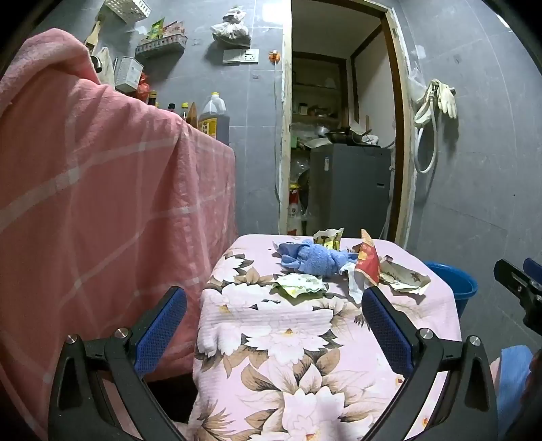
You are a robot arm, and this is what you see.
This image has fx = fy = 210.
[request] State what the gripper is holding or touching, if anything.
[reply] The gripper isn't holding anything; its jaws are open and empty.
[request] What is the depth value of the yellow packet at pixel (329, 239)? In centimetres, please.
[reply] 39.5cm
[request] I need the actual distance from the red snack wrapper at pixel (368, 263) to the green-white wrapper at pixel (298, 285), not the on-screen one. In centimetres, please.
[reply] 11.4cm
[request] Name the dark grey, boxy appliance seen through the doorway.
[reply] A refrigerator
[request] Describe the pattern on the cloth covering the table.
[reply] It has large white flowers and brownish leaves on a pale pink background.
